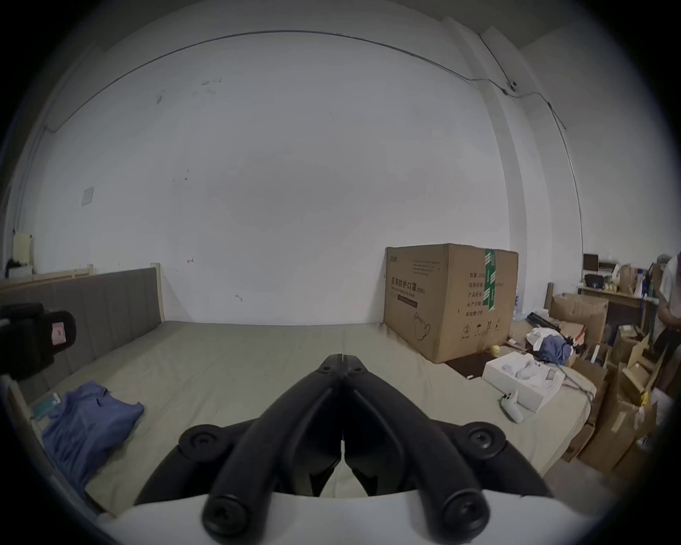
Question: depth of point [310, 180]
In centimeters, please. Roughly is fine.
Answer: about 113 centimeters

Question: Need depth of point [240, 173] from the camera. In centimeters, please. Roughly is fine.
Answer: about 104 centimeters

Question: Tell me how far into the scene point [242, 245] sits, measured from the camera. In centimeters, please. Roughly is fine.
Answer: about 109 centimeters

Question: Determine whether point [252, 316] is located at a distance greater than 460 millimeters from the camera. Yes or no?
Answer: yes

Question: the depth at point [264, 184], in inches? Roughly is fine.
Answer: about 43 inches

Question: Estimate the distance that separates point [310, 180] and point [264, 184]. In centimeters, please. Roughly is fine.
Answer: about 28 centimeters

